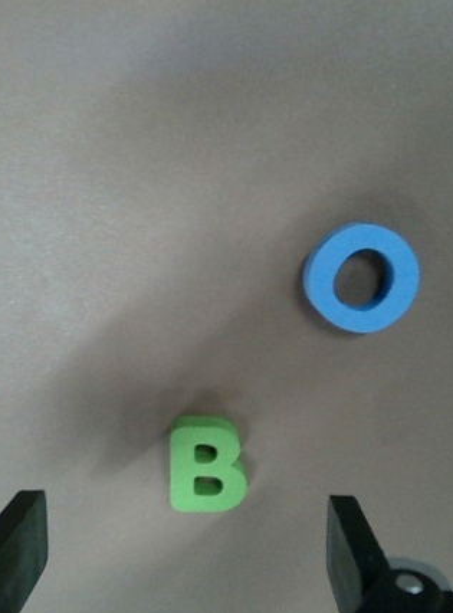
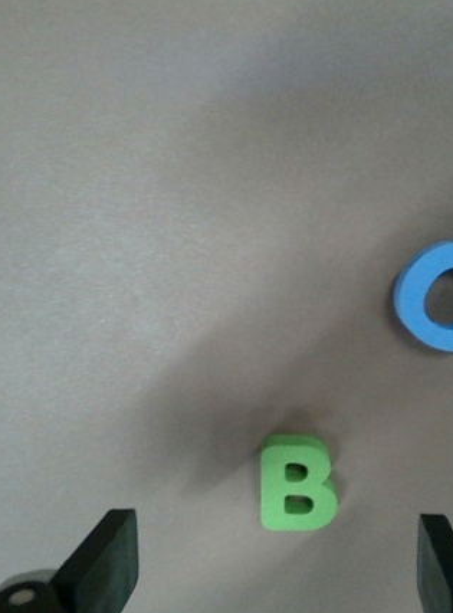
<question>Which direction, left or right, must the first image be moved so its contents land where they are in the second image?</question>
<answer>Right.</answer>
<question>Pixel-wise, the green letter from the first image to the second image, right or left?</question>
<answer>Right.</answer>
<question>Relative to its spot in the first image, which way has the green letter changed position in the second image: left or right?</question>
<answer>Right.</answer>
